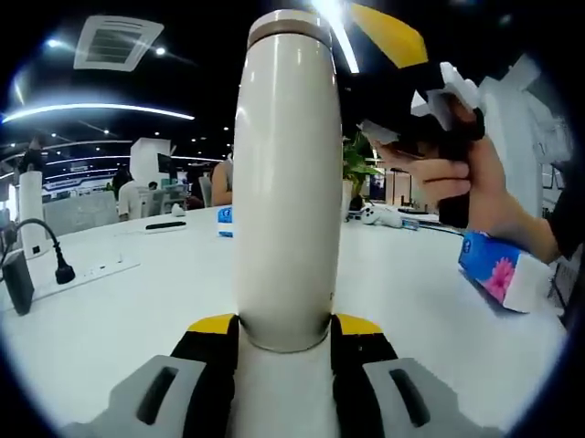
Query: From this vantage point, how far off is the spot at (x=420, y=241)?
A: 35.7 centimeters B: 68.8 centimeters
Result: A
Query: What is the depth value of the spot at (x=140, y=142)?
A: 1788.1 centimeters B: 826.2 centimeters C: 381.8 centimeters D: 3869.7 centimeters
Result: C
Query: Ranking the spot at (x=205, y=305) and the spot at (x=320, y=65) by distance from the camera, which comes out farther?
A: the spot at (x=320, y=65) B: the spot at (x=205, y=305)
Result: B
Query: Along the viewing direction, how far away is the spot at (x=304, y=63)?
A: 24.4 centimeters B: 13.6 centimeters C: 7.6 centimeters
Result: C
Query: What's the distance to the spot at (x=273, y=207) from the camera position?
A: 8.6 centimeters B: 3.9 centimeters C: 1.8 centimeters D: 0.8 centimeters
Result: A
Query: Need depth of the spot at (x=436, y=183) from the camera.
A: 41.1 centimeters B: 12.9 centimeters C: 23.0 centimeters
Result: B
